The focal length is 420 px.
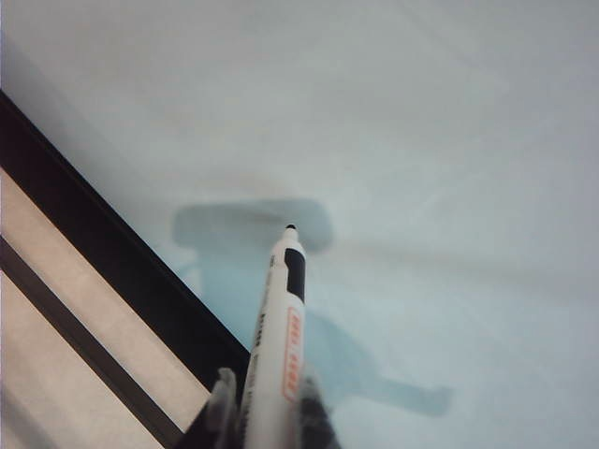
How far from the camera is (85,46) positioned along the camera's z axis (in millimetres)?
297

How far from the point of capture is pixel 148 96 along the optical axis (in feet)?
0.952

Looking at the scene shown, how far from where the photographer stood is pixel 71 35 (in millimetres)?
299

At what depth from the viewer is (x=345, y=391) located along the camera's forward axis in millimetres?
245

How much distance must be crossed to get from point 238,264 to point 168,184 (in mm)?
70

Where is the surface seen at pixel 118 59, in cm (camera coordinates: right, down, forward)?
(-12.9, -11.3, 29.5)

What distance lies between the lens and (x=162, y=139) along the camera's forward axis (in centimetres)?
28.3

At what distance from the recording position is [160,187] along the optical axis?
0.907 ft

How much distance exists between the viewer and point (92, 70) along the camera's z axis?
294 millimetres

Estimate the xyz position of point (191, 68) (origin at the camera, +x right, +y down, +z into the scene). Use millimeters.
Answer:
(-78, -107, 296)

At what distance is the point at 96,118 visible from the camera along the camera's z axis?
0.941 ft

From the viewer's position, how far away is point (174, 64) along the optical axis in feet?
0.972

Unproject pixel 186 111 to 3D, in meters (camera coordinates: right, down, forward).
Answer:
(-0.080, -0.075, 0.288)

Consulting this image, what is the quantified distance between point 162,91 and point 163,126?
2.6 cm
